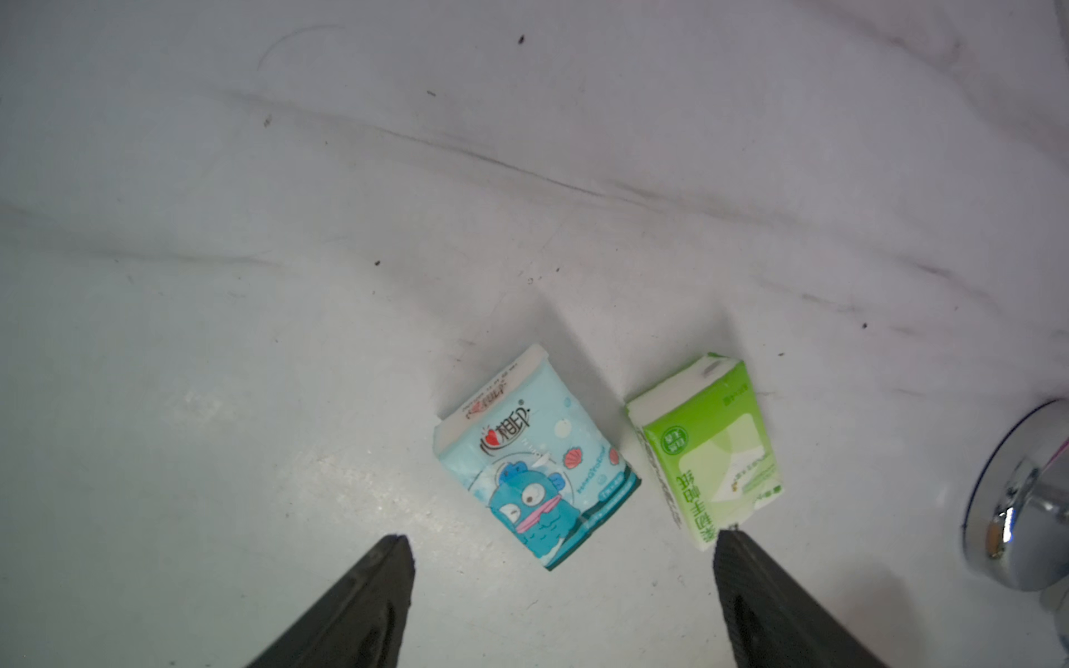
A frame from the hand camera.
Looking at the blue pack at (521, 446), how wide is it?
roughly 5 centimeters
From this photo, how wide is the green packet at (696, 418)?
roughly 5 centimeters
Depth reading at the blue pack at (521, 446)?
roughly 14 centimeters
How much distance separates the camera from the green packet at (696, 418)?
roughly 16 centimeters
